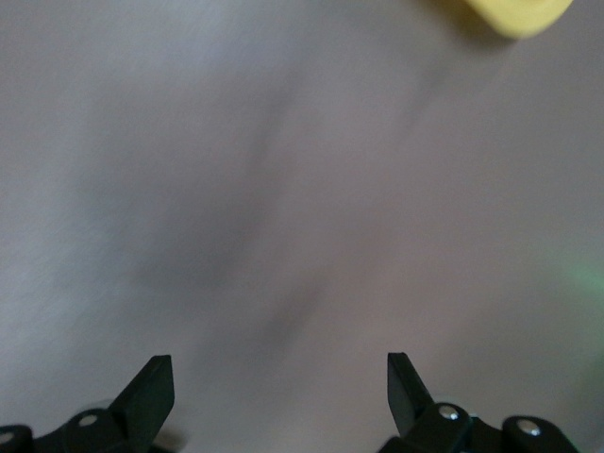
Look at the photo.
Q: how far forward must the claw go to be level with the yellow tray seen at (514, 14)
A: The yellow tray seen at (514, 14): 2.9 inches.
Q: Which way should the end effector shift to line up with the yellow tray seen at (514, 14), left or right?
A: Right, judging by the image.
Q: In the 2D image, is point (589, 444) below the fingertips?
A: Yes.
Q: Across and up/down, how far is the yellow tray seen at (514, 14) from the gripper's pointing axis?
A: The gripper should go 5.4 inches to the right and 7.1 inches up.
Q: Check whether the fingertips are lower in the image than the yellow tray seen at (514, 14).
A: Yes.
